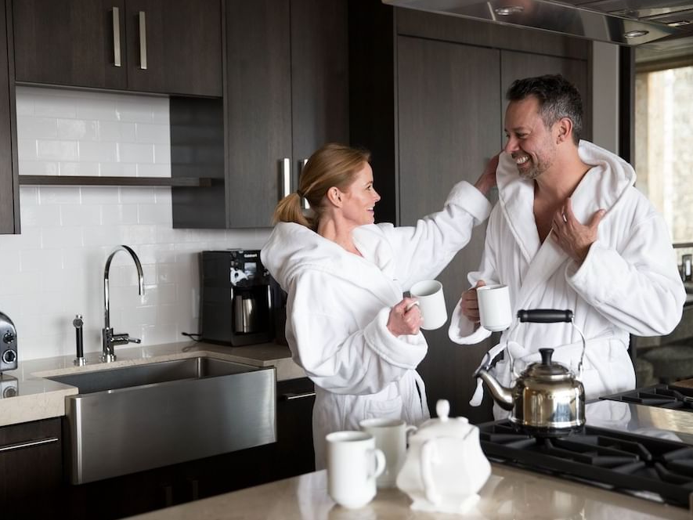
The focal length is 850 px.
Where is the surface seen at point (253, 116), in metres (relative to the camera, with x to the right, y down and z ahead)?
(-0.39, -0.61, 3.61)

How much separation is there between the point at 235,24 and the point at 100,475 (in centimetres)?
188

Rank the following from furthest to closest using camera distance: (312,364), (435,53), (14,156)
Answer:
1. (435,53)
2. (14,156)
3. (312,364)

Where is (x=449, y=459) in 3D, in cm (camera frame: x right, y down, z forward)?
(17, 33, 142)

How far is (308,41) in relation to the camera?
3.78m

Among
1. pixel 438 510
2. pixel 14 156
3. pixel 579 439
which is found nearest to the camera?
pixel 438 510

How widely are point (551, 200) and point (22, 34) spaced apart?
6.26ft

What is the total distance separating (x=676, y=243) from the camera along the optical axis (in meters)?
4.43

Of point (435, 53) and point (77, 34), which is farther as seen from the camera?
point (435, 53)

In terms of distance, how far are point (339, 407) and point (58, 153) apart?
5.71 ft

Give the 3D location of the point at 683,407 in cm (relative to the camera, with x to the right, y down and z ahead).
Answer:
(84, 37, 214)

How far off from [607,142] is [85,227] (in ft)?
9.06

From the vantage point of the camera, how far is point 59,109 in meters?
3.43

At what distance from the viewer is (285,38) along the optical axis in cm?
370

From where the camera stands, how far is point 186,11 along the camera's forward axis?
339 centimetres

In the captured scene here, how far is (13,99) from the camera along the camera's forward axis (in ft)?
9.75

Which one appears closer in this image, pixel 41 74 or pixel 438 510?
pixel 438 510

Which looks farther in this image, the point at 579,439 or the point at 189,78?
the point at 189,78

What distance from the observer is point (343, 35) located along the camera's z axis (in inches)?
153

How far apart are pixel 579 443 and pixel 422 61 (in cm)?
247

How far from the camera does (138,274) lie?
11.0 feet

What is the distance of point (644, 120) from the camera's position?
14.8 feet

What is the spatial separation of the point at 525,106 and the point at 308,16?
62.1 inches
